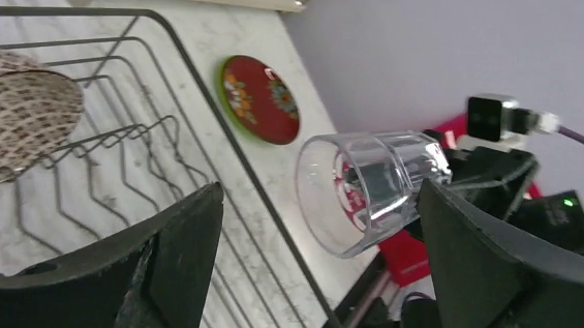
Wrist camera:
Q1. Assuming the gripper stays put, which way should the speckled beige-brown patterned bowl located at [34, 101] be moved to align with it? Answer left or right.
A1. right

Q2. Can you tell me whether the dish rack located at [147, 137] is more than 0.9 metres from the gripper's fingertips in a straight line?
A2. no

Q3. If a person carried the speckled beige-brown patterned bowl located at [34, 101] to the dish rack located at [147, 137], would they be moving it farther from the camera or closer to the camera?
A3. farther

